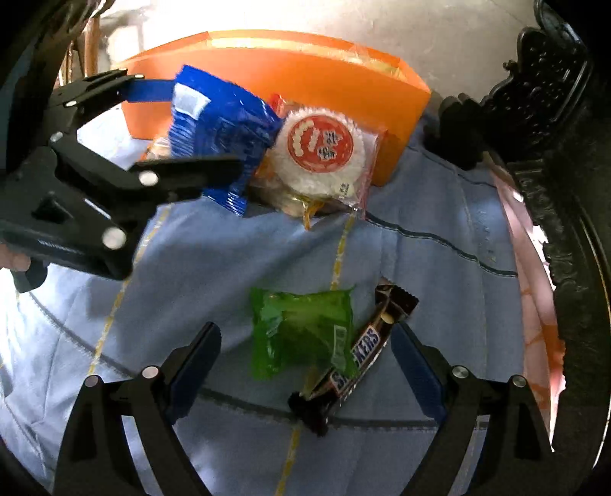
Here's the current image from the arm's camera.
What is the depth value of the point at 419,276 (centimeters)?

17.9 cm

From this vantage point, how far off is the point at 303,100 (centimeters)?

16.1 cm

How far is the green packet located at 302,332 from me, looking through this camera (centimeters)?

12.3 cm

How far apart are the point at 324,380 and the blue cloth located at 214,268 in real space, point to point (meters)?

0.104 m

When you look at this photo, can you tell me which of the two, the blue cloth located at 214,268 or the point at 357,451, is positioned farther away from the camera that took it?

the blue cloth located at 214,268

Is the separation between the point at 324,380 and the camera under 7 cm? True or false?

false

